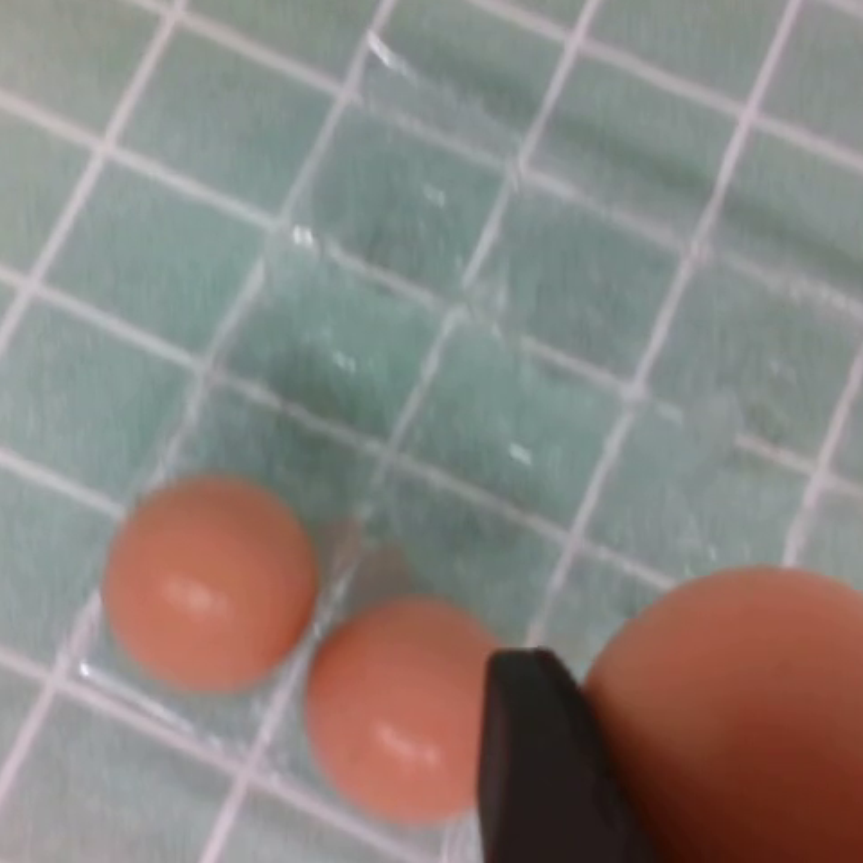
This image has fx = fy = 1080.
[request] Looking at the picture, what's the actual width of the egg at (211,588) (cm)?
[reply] 4.2 cm.
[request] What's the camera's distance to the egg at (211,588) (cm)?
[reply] 20.6 cm.
